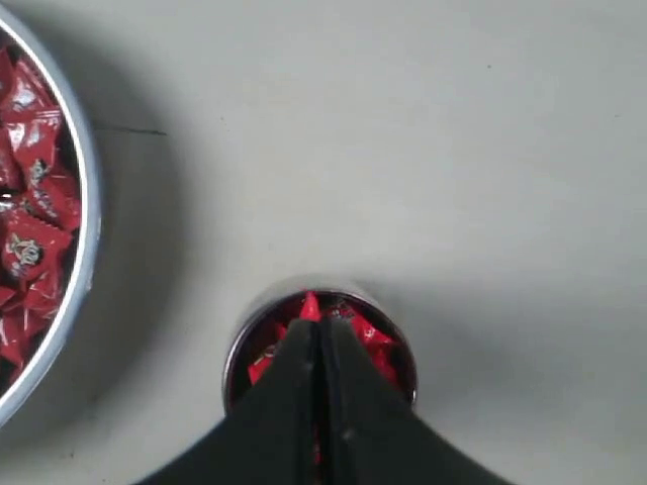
* **measured depth of the point at (546,320):** 25.7 cm
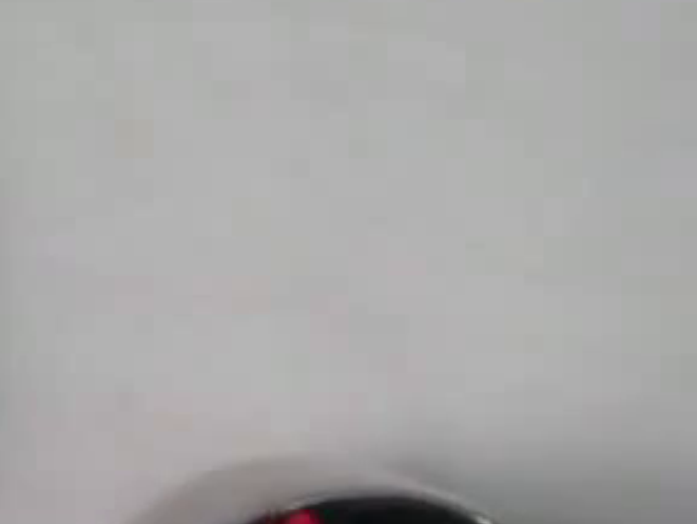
* **measured depth of the point at (335,164):** 22.4 cm
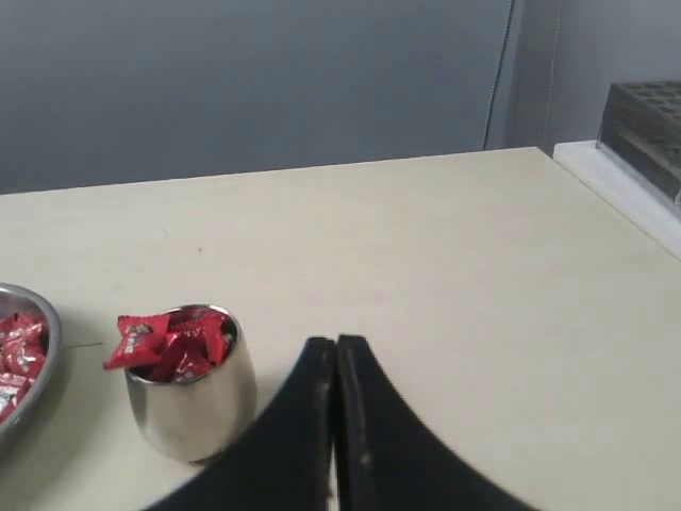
* **measured depth of the dark grid-like rack at (646,116):** 56.9 cm
